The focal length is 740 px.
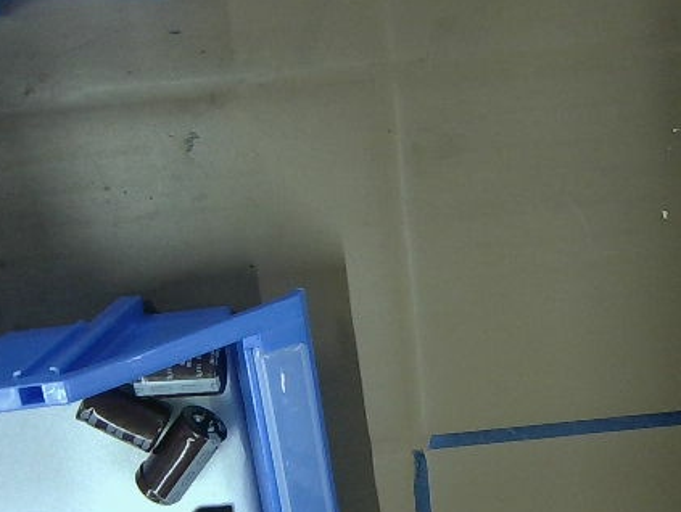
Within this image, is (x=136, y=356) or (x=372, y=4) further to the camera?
(x=372, y=4)

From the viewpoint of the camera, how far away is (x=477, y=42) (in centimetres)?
42.2

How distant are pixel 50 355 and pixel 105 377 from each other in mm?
54

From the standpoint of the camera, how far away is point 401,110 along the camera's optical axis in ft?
1.423

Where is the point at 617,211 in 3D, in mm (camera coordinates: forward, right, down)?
(441, 169, -27)

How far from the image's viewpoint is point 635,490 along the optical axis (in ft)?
1.589

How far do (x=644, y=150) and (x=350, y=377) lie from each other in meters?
0.229

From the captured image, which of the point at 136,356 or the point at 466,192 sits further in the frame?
the point at 466,192

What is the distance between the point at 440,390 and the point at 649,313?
141mm

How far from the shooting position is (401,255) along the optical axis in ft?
1.491

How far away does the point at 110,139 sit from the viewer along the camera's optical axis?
447mm

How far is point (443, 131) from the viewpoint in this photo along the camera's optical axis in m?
0.435

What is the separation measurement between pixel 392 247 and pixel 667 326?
0.182 m

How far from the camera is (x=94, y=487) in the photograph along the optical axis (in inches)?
18.63

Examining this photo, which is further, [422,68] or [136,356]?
[422,68]

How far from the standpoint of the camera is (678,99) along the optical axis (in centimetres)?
42.4

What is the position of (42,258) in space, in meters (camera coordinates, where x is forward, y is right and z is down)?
(0.466, -0.178, 0.001)

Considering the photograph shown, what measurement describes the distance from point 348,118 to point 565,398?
8.88 inches

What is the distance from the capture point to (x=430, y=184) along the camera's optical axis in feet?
1.454

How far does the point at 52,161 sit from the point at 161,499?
0.206 m

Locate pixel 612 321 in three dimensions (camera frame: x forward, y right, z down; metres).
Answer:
(0.458, 0.172, 0.041)
